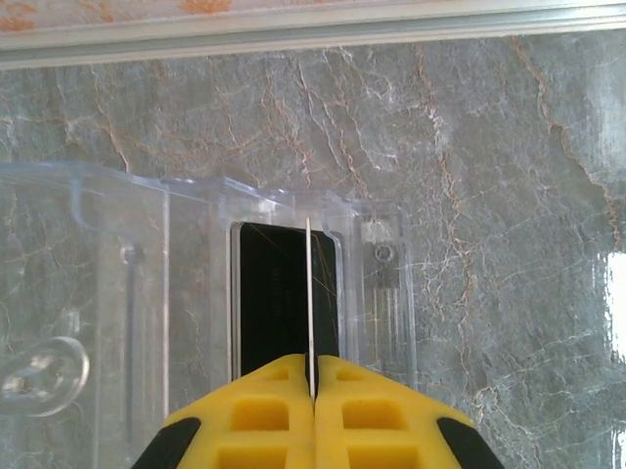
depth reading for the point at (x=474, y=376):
16 cm
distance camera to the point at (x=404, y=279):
16 cm
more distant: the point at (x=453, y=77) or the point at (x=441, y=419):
the point at (x=453, y=77)
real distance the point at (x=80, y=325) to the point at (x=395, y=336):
15 cm
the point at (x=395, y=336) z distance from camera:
16 cm
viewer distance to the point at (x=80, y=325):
18 cm
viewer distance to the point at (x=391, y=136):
17 cm
